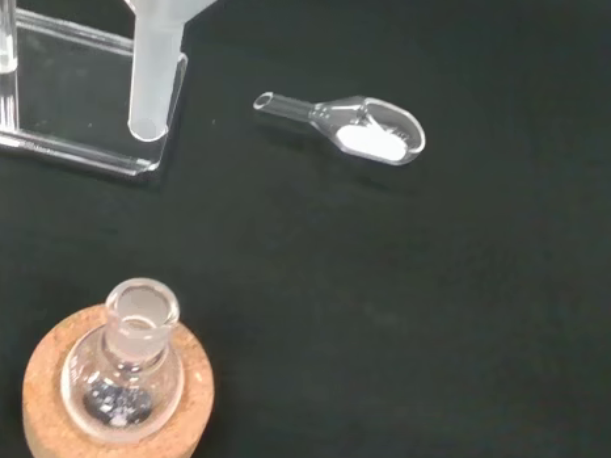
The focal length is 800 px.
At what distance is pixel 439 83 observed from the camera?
1.802ft

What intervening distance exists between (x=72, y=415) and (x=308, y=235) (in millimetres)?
172

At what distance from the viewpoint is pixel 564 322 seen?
0.459 meters

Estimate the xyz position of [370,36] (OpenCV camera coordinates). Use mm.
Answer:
(45, -135, 559)

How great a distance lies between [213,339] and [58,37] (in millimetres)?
214

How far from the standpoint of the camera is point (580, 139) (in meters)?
0.555

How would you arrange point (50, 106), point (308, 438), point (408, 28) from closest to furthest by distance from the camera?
point (308, 438)
point (50, 106)
point (408, 28)

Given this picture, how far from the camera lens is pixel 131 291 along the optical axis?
0.292m

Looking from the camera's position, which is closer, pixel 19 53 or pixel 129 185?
pixel 129 185

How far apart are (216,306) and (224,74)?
16.7 cm

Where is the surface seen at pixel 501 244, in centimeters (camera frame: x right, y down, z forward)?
(11.5, 0.9, 48.0)

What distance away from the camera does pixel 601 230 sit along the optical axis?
50.9cm

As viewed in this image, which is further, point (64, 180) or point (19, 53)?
point (19, 53)

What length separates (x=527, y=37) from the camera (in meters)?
0.606

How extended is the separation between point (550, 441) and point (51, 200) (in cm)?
28.0

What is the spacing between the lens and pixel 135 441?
32.2 centimetres

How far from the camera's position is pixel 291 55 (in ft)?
1.722

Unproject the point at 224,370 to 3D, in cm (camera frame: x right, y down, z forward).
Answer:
(-3.9, 6.8, 38.4)

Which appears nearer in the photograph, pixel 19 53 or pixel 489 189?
pixel 19 53

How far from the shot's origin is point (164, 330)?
11.37 inches

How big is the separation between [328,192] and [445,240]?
0.240 feet

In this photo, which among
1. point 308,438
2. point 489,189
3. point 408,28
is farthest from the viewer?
point 408,28

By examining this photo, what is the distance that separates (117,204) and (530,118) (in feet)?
0.957
